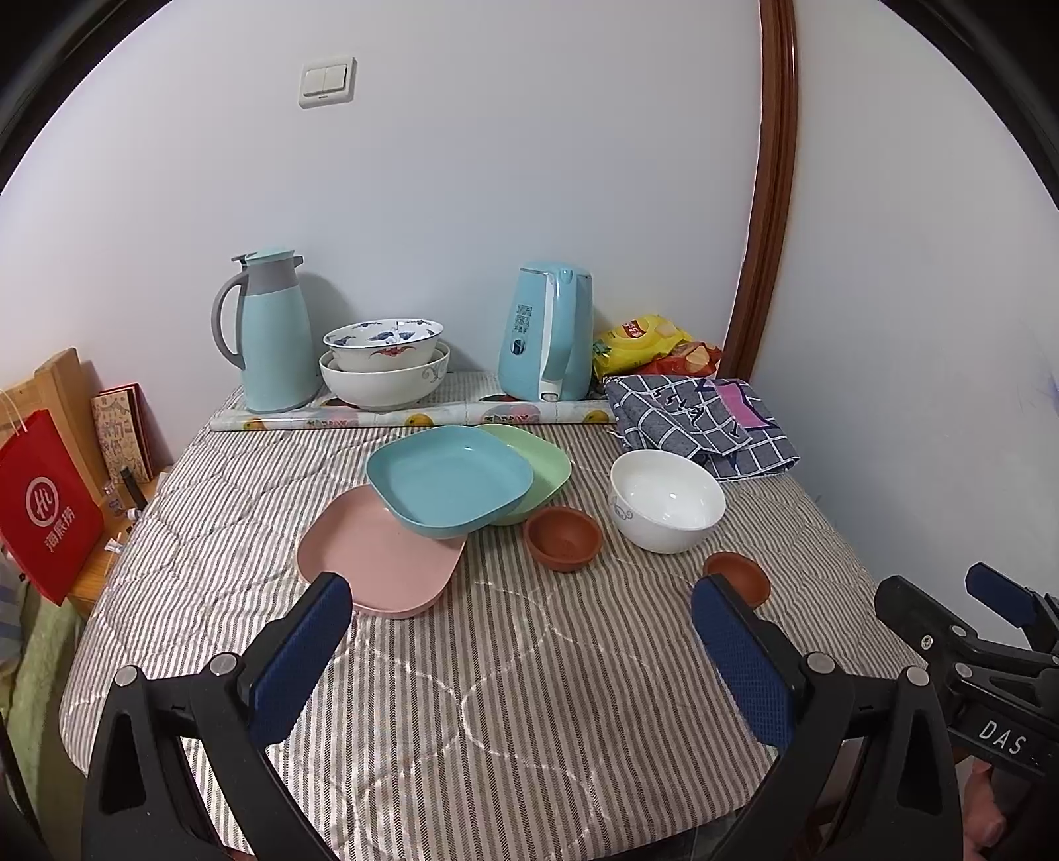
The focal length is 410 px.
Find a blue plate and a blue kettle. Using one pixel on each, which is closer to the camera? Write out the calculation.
Blue plate: pixel (450, 479), depth: about 40.0 cm
Blue kettle: pixel (546, 351), depth: about 54.5 cm
Comparison: 40.0 < 54.5
Closer to the camera: blue plate
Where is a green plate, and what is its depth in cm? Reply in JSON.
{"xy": [549, 461], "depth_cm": 46.6}
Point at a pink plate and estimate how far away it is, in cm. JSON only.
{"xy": [395, 572], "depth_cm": 33.3}
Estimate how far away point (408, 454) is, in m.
0.41
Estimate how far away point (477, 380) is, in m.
0.67
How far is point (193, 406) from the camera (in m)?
0.62
